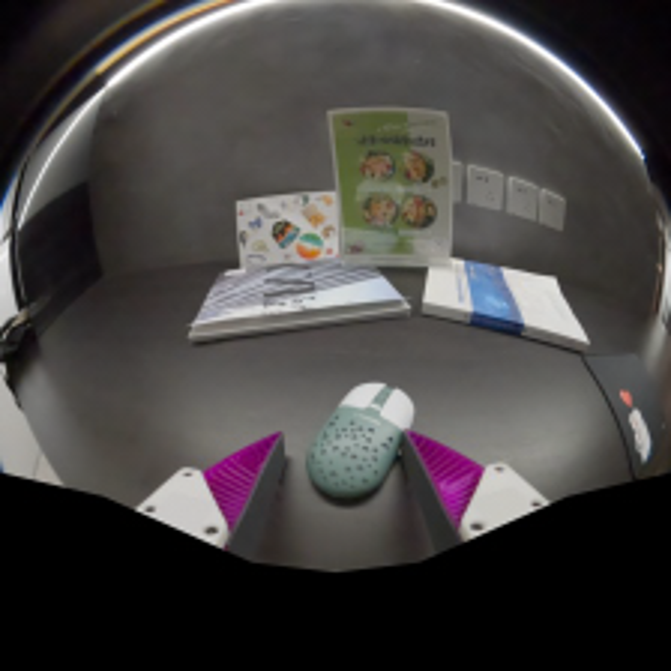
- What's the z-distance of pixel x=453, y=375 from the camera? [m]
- Approx. 0.257 m
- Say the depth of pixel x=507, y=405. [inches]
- Approx. 8.5 in
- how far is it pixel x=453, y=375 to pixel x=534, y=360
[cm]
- Approx. 13.5 cm
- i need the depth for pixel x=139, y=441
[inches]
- Approx. 7.1 in
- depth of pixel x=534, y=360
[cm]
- Approx. 26.7 cm
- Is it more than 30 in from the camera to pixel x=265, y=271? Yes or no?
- No
